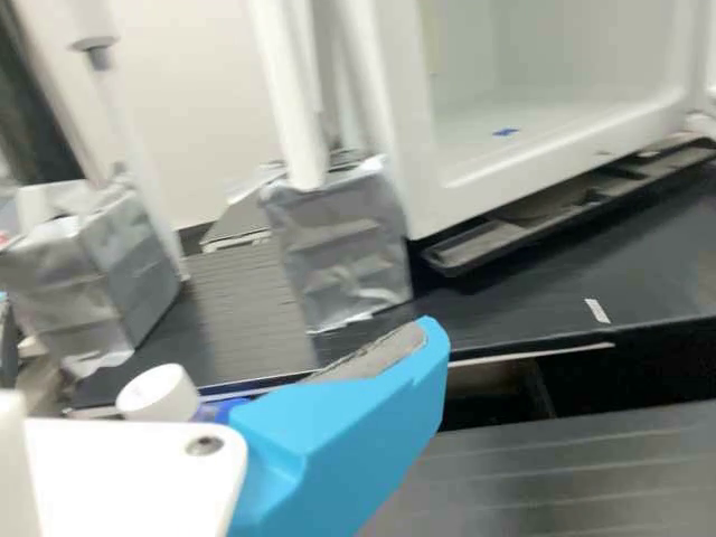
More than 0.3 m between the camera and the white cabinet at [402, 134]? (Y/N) Y
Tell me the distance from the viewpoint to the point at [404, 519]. 0.276 m
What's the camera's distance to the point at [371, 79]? 0.346 m
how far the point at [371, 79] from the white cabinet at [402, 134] 0.043 m
